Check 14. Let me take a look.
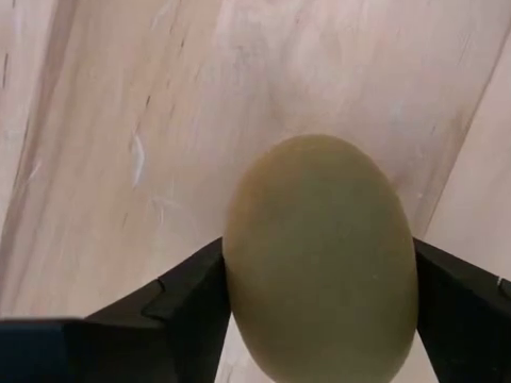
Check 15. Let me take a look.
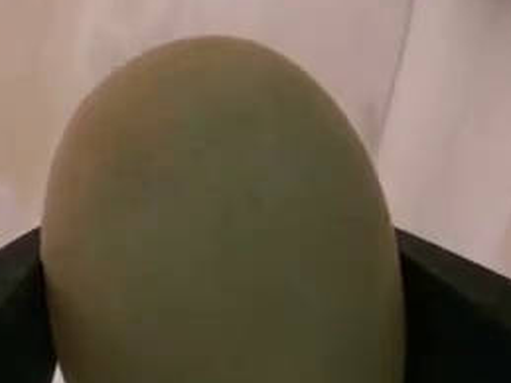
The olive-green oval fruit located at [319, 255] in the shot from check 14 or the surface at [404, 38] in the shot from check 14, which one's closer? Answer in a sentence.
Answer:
Checking the surface at [404, 38] in the shot from check 14 against the olive-green oval fruit located at [319, 255] in the shot from check 14, the one with less depth is the olive-green oval fruit located at [319, 255] in the shot from check 14.
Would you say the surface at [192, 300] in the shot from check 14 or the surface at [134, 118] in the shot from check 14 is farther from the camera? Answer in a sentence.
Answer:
Looking at the surface at [192, 300] in the shot from check 14 and the surface at [134, 118] in the shot from check 14, the one further back is the surface at [134, 118] in the shot from check 14.
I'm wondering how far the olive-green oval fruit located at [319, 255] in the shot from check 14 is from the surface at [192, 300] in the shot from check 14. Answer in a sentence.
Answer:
Going straight from the surface at [192, 300] in the shot from check 14 to the olive-green oval fruit located at [319, 255] in the shot from check 14 covers 1.1 inches.
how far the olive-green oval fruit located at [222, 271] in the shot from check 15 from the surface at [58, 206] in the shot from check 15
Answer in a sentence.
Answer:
The direct distance between the olive-green oval fruit located at [222, 271] in the shot from check 15 and the surface at [58, 206] in the shot from check 15 works out to 1.0 inches.
